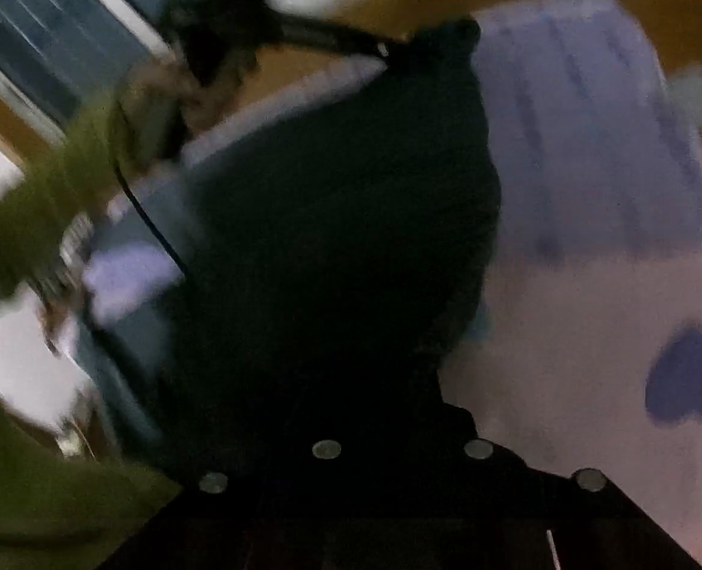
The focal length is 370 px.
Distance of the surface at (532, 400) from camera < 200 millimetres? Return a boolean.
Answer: True
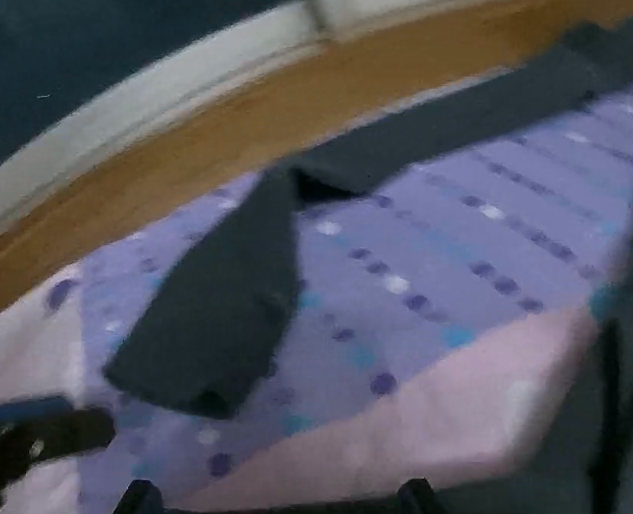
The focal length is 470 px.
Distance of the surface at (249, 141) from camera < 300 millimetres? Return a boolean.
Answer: False
